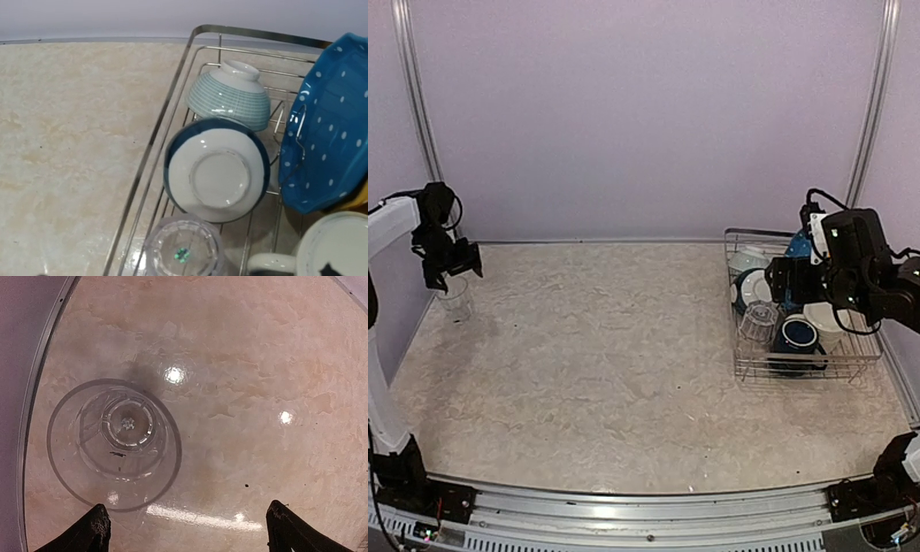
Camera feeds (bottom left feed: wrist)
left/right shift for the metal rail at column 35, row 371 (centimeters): left: 17.6
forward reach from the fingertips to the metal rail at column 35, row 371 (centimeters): 13.2
